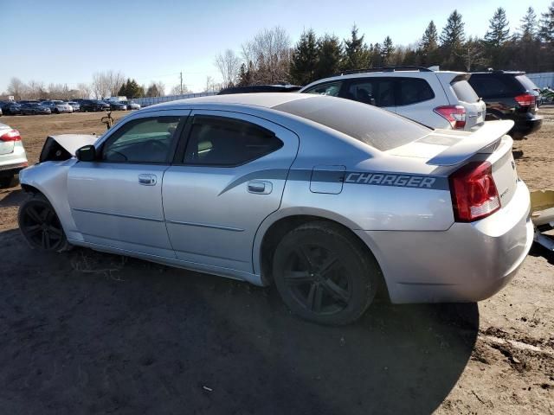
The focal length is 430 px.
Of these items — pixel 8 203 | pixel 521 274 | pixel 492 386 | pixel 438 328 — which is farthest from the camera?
pixel 8 203

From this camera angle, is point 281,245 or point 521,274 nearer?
point 281,245

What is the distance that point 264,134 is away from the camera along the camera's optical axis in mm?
3109

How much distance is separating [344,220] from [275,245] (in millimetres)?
671

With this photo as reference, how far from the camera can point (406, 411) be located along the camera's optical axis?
7.37 feet

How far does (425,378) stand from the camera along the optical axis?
8.14 feet

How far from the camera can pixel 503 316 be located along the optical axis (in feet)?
10.1

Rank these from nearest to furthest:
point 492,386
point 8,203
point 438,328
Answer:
point 492,386 < point 438,328 < point 8,203

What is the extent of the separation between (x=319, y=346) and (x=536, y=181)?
5.68 meters

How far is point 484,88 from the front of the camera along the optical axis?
9.81 meters

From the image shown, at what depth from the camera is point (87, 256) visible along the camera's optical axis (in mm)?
4609

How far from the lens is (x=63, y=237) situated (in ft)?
14.8

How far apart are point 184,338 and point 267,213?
105cm

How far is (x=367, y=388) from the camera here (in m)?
2.44

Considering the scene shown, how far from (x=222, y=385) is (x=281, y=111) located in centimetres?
192

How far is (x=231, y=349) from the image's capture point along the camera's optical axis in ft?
9.37

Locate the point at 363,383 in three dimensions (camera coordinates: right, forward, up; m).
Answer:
(0.50, 2.48, -1.02)

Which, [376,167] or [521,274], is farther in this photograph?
[521,274]

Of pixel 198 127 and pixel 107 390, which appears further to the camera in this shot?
pixel 198 127

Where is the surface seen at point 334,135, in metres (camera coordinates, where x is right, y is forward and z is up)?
(0.39, 2.91, 0.49)

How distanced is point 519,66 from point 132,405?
72.2 metres

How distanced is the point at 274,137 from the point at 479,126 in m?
1.64

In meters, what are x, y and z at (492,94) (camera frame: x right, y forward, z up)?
(4.88, 9.71, 2.55)
